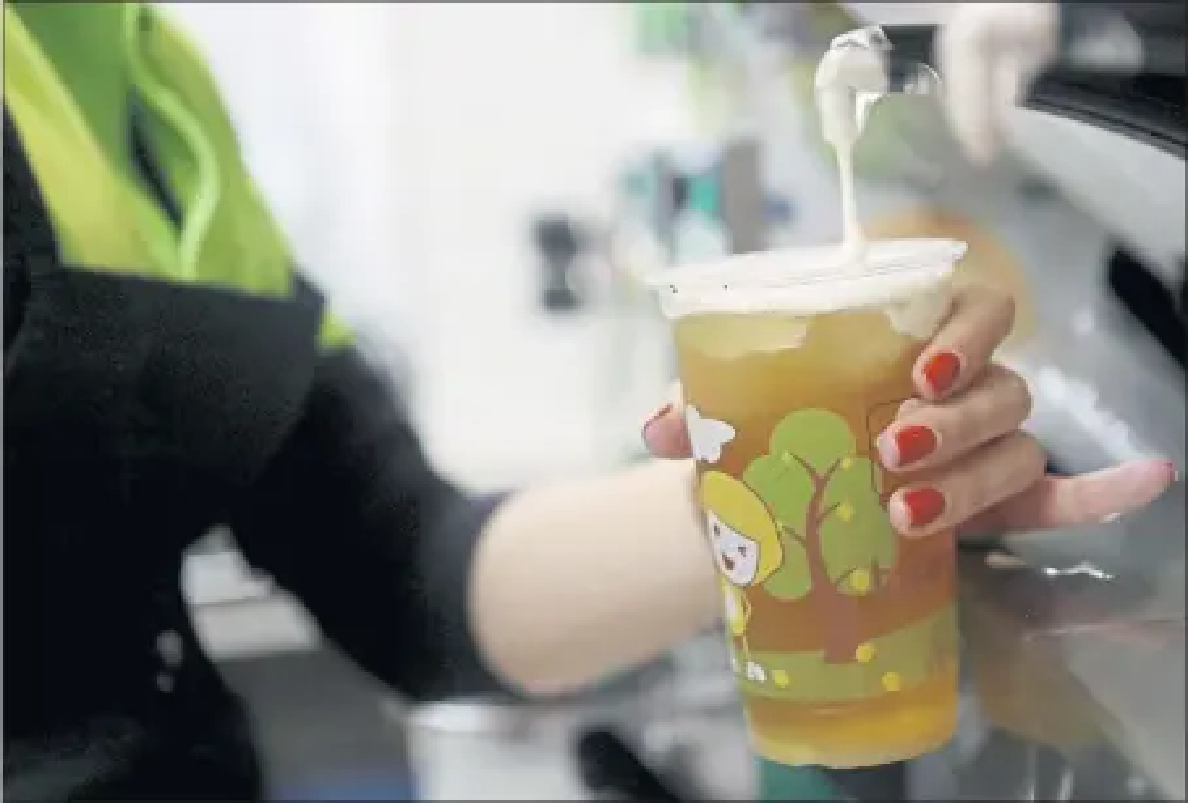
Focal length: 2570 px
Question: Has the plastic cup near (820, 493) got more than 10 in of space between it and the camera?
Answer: Yep.

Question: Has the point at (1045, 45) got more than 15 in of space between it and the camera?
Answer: Yep.

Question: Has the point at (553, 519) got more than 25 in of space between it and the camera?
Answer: Yep.

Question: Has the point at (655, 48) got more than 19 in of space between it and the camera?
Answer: Yep.

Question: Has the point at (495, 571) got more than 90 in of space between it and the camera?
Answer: Nope.

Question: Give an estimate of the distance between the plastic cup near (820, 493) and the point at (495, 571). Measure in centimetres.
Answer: Best guess: 27.2 cm.

